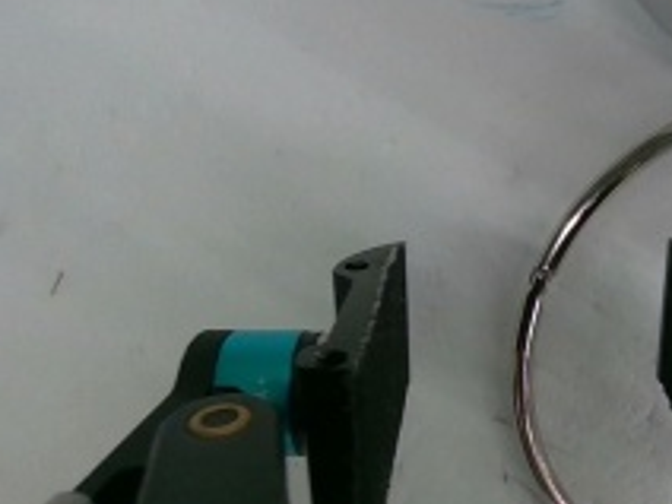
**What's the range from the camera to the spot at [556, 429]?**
~113 millimeters.

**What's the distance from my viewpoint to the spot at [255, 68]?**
~124 millimeters.

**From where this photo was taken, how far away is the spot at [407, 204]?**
~118 millimeters.

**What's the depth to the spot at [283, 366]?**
~76 millimeters.

